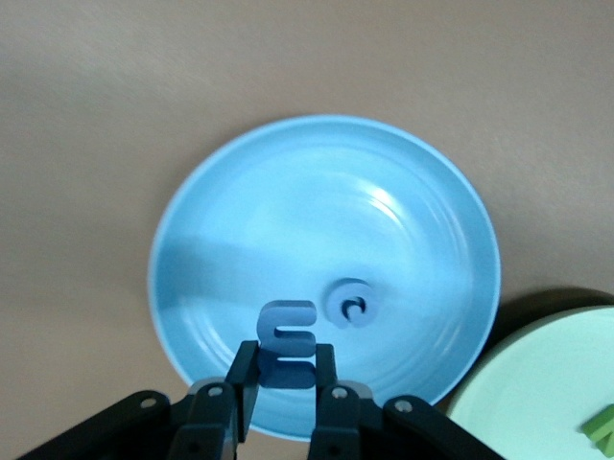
camera to pixel (163,400) distance pls
Give it in millimeters. No need to be exact. Approx. 113 millimetres.
How far does pixel (452,289) sit from pixel (584,131) (millimeters)? No need to be exact. Approx. 119 millimetres.
how far apart pixel (405,58) and the plate at (250,231)
Give it in millimeters. No need to be exact. Approx. 127 millimetres.
From where the camera sits, does pixel (404,152) lie nearer than pixel (510,430)? Answer yes or no. Yes.
Does pixel (584,131) fall at a range of less than 90 millimetres from the camera? Answer yes or no. No.
Can you measure pixel (576,81) to pixel (510,430) (millimeters)? No need to be exact. Approx. 223 millimetres.
Estimate the distance between the camera and the plate at (250,231). Give it in millimeters. No need to be exact. Approx. 211 millimetres.
